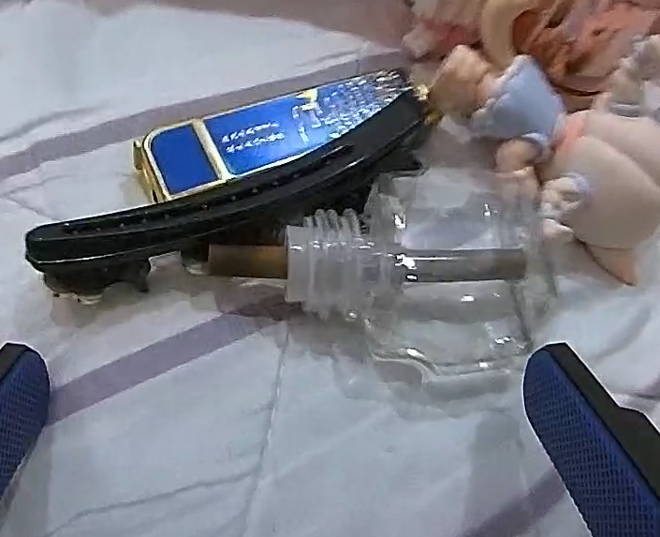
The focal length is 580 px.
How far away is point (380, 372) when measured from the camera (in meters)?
0.124

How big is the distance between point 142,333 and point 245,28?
99 mm

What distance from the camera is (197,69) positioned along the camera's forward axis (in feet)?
0.496

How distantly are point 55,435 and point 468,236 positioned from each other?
0.329 ft

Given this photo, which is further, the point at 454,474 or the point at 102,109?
the point at 102,109

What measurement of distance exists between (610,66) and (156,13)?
0.146 metres

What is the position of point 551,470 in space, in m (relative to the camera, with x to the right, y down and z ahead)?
(0.051, 0.047, 0.120)

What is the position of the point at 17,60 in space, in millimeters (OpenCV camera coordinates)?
(-90, -58, 140)

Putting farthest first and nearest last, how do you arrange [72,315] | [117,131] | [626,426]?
[117,131] → [72,315] → [626,426]

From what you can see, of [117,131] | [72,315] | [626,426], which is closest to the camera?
[626,426]

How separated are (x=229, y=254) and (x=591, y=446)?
7.9cm

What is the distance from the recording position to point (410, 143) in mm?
141

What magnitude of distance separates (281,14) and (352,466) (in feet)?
0.437

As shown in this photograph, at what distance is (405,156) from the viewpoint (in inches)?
5.43

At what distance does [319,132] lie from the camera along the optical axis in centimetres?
13.3

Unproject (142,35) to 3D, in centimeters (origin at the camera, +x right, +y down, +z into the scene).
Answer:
(-5.5, -6.8, 15.4)

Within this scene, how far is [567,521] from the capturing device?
0.114 metres

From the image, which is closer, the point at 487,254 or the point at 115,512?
the point at 115,512

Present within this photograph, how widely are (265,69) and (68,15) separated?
0.065m

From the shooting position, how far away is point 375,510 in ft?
0.363

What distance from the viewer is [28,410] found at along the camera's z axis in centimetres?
9.7

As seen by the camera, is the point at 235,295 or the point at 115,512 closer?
the point at 115,512

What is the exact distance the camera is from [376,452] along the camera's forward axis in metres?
0.116
